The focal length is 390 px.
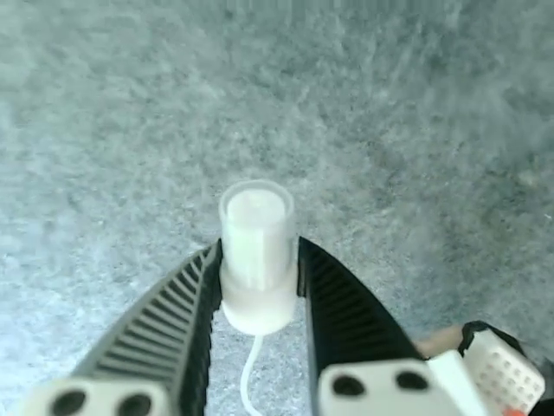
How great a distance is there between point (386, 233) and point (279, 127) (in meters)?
0.081

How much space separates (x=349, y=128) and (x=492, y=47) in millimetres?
71

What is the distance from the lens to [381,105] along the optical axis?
18.3 cm

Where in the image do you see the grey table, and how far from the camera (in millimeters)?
[389,104], 182 millimeters

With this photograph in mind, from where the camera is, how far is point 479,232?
21.0 cm

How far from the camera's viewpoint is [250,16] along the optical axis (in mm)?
167

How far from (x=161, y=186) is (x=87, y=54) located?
0.067 m

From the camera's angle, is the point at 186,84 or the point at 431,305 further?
the point at 431,305

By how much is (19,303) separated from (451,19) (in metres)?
0.268

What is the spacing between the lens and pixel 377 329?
0.300 ft

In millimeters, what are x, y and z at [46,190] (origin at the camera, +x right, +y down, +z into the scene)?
(-116, -10, 198)

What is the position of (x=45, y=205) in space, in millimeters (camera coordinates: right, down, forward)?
(-118, -2, 202)

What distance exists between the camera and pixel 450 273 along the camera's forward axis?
0.722 feet

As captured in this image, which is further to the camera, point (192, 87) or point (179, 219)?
point (179, 219)

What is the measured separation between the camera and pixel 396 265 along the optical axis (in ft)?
0.713

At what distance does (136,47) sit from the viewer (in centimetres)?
17.2

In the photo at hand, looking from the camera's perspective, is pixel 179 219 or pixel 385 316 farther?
pixel 179 219

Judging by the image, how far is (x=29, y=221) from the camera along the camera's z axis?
0.205 meters
